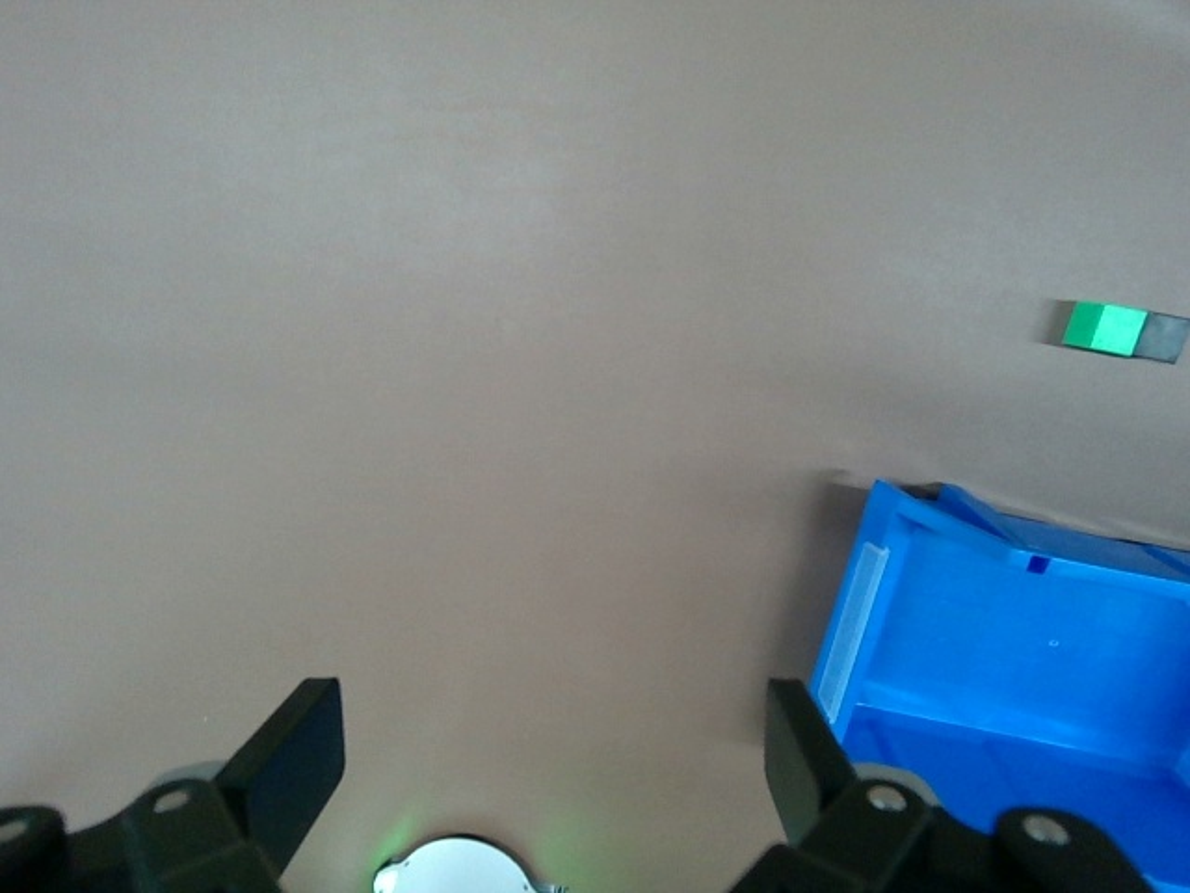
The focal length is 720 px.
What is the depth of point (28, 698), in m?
0.736
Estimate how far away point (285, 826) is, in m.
0.125
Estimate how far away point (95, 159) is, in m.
0.599
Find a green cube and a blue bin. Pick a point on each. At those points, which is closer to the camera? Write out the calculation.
Green cube: at (1101, 326), depth ≈ 54.6 cm
Blue bin: at (1006, 655), depth ≈ 64.0 cm
Compare the depths: 54.6 < 64.0
Closer: green cube
